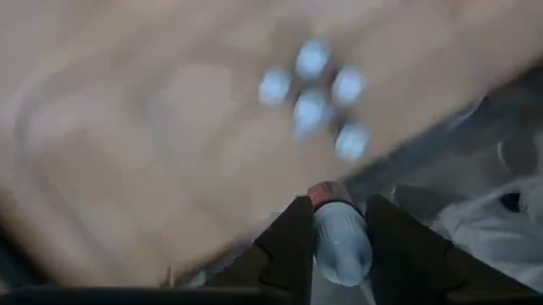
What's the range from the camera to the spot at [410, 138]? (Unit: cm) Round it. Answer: 27 cm
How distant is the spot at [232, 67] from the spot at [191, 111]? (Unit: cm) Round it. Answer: 4 cm
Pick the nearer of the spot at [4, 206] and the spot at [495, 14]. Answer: the spot at [495, 14]
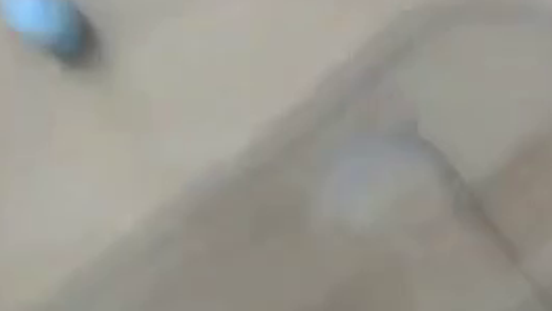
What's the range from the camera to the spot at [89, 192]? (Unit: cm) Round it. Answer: 25 cm
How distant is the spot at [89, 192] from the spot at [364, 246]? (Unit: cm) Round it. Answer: 10 cm
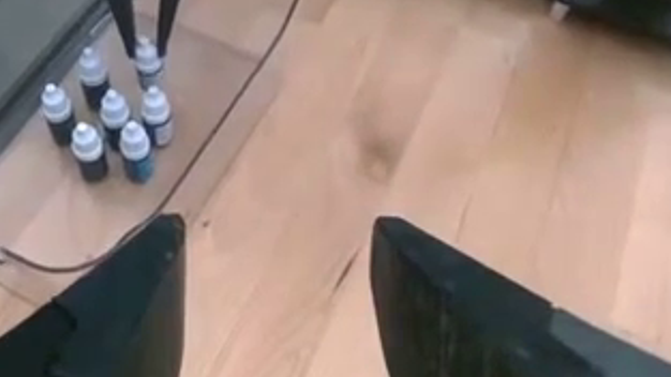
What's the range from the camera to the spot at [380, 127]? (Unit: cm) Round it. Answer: 48 cm
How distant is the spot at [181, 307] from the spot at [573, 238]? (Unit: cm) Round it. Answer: 39 cm
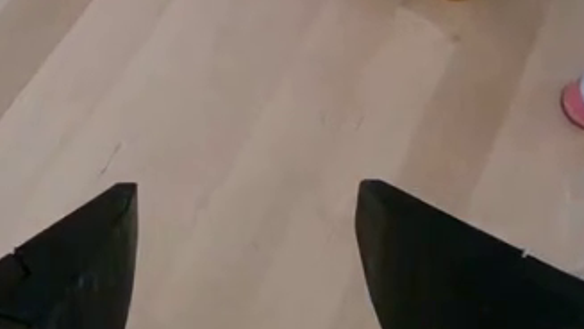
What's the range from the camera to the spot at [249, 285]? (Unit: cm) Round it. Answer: 34 cm
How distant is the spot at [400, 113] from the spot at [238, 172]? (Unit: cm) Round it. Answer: 11 cm
